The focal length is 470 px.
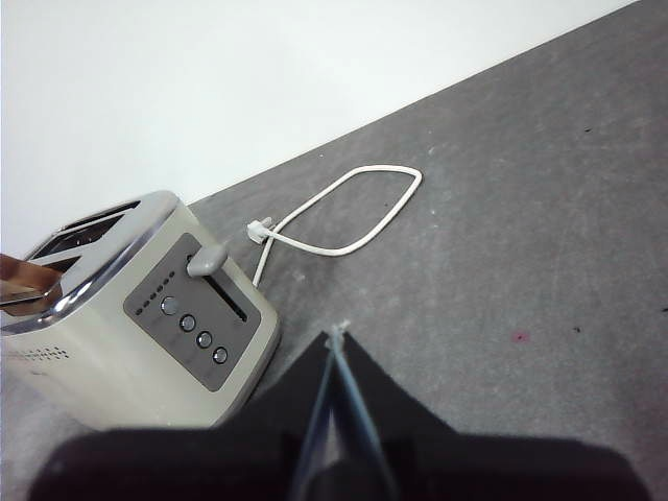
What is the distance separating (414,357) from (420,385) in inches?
1.05

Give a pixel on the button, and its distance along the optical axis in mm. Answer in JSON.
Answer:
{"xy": [169, 306], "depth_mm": 355}

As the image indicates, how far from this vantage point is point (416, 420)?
3.33 inches

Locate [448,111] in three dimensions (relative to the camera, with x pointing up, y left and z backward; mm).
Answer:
(197, -151, -671)

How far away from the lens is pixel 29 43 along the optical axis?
777 mm

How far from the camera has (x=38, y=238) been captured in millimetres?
1087

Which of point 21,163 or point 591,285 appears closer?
point 591,285

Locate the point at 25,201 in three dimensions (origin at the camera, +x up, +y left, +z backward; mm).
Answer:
(101, 676, -1008)

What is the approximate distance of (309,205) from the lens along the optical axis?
2.199 ft

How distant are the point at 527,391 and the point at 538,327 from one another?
0.052 metres

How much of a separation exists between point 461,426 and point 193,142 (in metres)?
0.728

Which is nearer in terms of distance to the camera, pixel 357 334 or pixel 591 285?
pixel 591 285

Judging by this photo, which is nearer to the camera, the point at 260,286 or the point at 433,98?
the point at 260,286

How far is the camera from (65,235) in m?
0.459

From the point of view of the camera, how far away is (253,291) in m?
0.434

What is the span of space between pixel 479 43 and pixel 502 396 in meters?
0.560

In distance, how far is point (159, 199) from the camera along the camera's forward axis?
392 mm

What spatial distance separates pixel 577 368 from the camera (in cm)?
29.5
